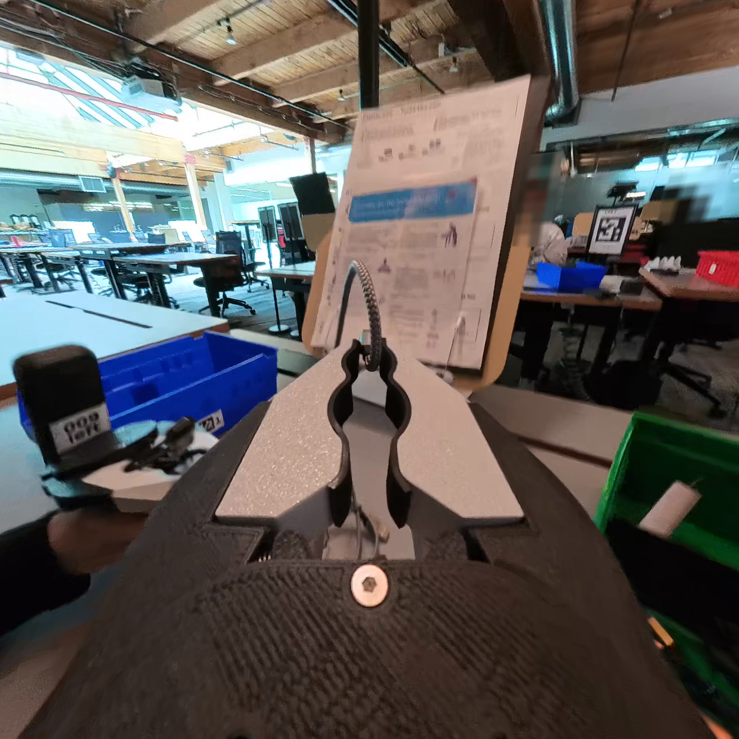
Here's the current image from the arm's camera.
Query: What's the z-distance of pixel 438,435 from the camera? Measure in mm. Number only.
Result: 83
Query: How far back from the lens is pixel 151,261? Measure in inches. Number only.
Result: 121.9
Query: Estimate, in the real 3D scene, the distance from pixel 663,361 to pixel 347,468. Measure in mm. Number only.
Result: 2550
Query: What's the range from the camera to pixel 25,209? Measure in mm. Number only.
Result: 4806
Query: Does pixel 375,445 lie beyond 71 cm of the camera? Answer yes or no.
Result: No.
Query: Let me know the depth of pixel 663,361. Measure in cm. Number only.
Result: 188.6
